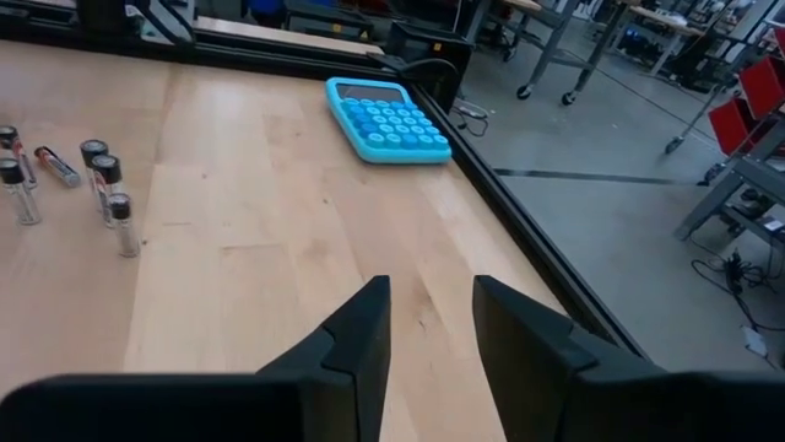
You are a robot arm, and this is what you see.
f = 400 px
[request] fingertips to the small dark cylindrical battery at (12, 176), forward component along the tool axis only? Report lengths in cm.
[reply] 12.4 centimeters
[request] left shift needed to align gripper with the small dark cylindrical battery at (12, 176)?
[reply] yes
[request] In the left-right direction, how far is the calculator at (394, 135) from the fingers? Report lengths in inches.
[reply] 0.4 inches left
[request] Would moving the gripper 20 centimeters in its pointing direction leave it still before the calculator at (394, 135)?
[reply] yes
